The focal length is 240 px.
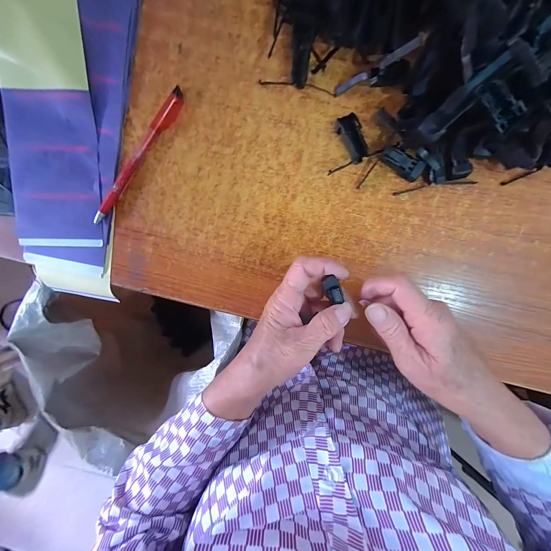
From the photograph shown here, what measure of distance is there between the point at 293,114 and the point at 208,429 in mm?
333

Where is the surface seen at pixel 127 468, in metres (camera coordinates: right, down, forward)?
(-0.158, 0.207, 0.253)

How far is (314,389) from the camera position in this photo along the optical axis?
28.5 centimetres

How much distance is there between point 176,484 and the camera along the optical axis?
0.739 ft

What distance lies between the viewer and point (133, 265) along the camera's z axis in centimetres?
28.6

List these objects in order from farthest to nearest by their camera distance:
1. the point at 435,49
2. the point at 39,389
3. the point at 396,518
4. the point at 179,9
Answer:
the point at 39,389
the point at 179,9
the point at 435,49
the point at 396,518

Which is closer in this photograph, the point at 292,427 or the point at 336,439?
the point at 336,439

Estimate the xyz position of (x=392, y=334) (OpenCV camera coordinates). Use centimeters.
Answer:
(9.4, 4.8, 19.2)

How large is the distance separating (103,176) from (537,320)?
523 mm

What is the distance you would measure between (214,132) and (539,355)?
447 millimetres

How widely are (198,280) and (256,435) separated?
188mm

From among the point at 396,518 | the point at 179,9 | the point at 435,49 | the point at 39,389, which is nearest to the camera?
the point at 396,518

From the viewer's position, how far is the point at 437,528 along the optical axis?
0.159 meters

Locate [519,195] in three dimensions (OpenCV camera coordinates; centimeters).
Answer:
(26.6, -8.7, 25.8)

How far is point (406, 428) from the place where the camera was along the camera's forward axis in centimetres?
26.2

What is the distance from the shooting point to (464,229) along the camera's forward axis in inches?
10.39

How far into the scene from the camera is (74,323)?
16.49 inches

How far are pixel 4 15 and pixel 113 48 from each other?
9.0cm

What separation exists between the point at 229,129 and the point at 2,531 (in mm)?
1774

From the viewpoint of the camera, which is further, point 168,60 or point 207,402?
point 168,60

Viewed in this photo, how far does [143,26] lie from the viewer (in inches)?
10.16

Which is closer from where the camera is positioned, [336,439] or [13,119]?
[336,439]

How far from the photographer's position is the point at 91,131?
0.870ft
